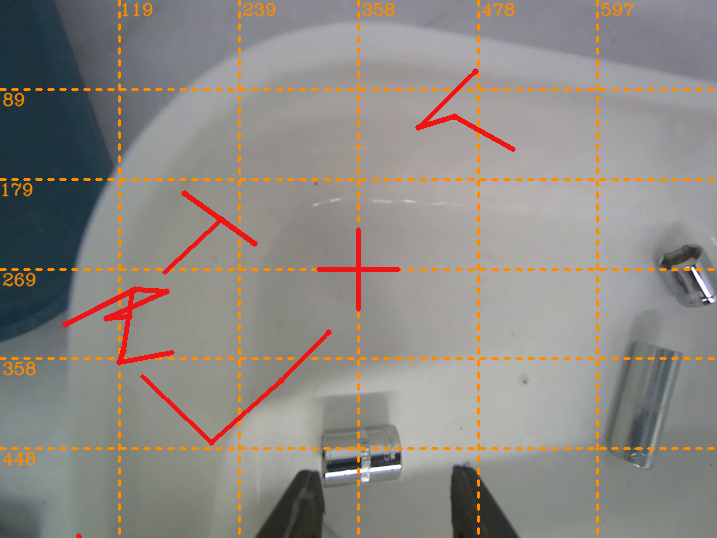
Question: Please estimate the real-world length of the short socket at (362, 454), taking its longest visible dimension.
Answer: 1.1 in

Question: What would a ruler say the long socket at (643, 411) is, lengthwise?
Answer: 1.9 in

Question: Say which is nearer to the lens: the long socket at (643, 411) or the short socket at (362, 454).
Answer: the short socket

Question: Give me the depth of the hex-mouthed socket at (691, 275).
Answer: 5.5 in

